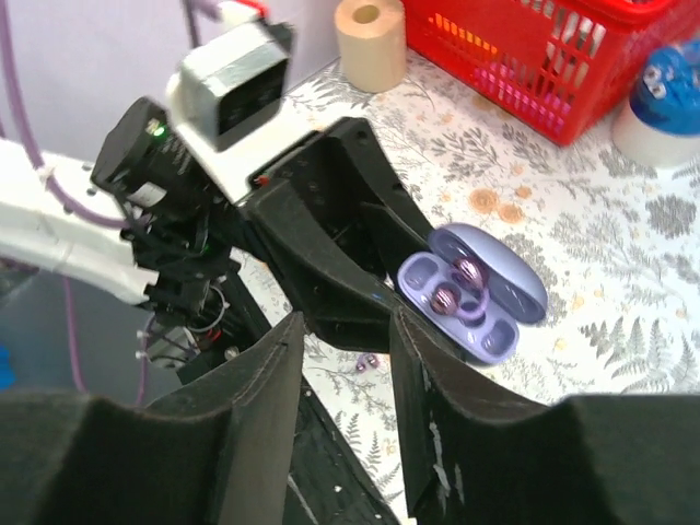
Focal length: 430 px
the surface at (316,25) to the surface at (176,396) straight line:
31 inches
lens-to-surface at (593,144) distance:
24 inches
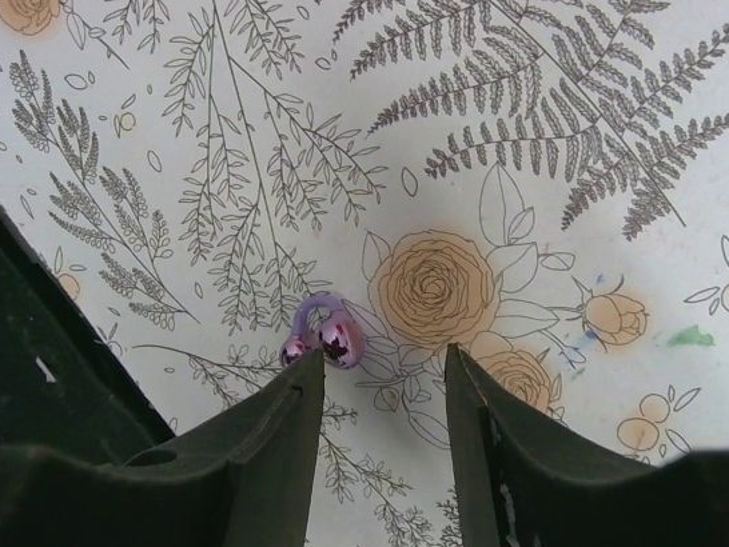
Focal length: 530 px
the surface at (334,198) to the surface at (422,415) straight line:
3 inches
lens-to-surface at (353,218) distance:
7 inches
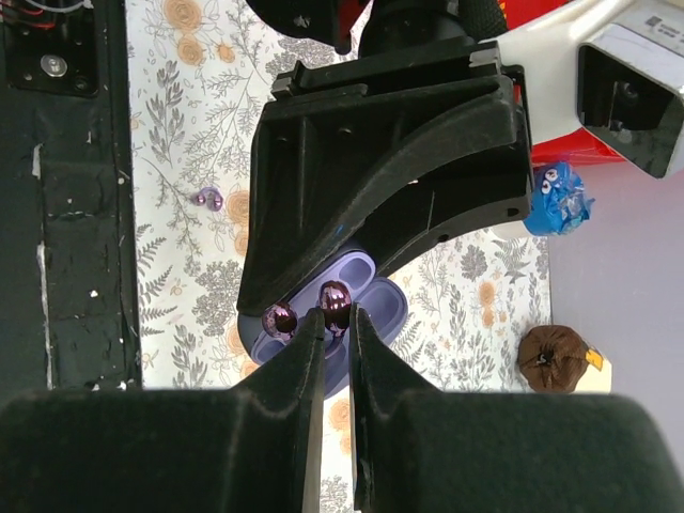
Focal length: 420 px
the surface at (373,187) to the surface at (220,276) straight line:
14 inches
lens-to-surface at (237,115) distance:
19 inches
